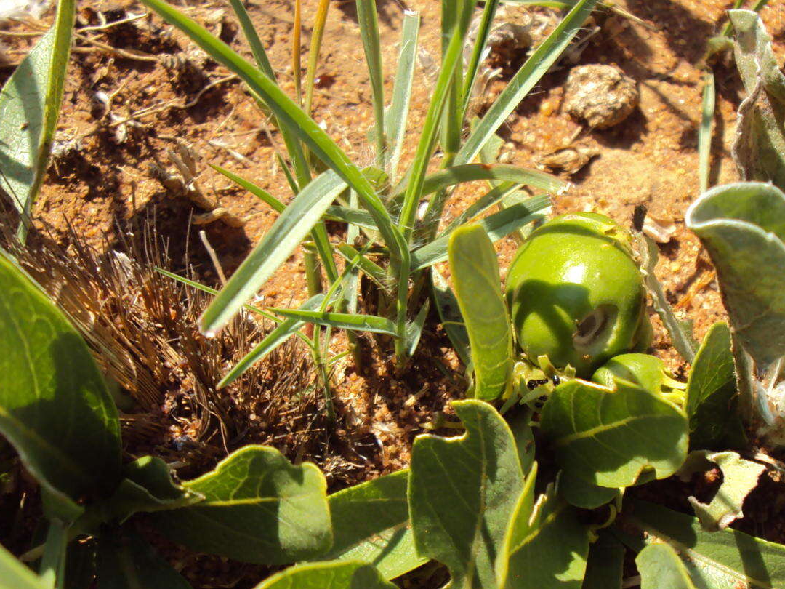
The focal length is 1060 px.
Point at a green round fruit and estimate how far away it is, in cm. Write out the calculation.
Pixel: (577, 294)
Edge pixels: (556, 219), (596, 367)
Apparent size = √((596 − 556)² + (367 − 219)²) = 153 px
Real size ≈ 2.7 cm
Distance = focal length × real size / apparent size = 1060 × 2.7 / 153 = 18.7 cm
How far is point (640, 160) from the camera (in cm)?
24.5
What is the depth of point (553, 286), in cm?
18.7
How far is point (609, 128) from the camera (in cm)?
24.8
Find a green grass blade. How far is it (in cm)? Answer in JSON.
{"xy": [279, 109], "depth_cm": 16.4}
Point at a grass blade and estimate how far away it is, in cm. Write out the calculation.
Pixel: (272, 251)
Edge pixels: (203, 331), (336, 173)
Apparent size = √((336 − 203)² + (331 − 173)²) = 207 px
Real size ≈ 3.2 cm
Distance = focal length × real size / apparent size = 1060 × 3.2 / 207 = 16.4 cm
